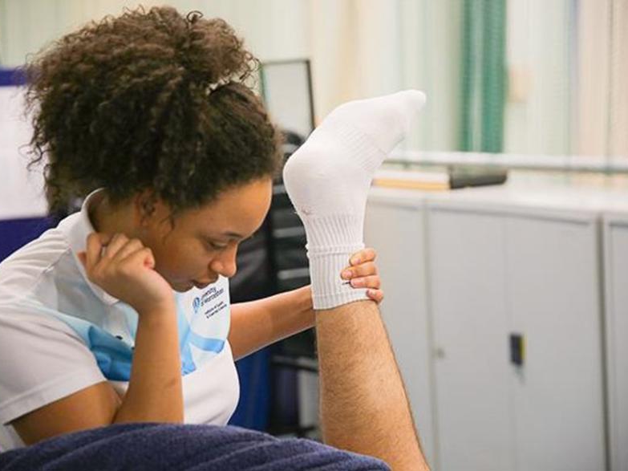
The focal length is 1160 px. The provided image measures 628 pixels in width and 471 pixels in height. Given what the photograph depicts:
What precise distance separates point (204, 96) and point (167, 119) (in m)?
0.06

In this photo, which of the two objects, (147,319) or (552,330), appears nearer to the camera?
(147,319)

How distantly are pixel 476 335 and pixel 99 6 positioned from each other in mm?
1964

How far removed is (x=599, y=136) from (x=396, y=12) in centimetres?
77

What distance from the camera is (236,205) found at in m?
1.17

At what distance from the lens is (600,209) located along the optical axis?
241cm

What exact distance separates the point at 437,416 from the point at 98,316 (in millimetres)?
1826

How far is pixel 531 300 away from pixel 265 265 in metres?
0.86

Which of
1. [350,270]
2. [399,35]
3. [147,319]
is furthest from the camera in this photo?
[399,35]

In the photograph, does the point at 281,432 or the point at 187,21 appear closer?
the point at 187,21

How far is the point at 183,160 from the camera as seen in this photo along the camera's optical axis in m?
1.11

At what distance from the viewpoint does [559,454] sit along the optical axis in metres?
2.57

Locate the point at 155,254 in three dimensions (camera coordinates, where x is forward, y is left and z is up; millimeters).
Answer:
(1175, 161, -19)

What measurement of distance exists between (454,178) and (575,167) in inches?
11.6

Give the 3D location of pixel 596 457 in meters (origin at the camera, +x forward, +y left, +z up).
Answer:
(2.48, -0.60, -0.47)

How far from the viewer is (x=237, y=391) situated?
1.38 m

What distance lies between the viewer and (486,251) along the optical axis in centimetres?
269

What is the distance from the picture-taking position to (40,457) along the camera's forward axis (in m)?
1.04

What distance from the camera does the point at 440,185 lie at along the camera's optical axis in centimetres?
291

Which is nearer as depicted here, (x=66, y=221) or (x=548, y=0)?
(x=66, y=221)

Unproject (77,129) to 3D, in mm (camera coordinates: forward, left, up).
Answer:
(1127, 230, 103)

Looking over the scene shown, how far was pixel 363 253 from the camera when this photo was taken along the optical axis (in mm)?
1530

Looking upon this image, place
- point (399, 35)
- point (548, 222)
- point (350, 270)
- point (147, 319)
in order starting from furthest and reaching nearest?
point (399, 35) → point (548, 222) → point (350, 270) → point (147, 319)
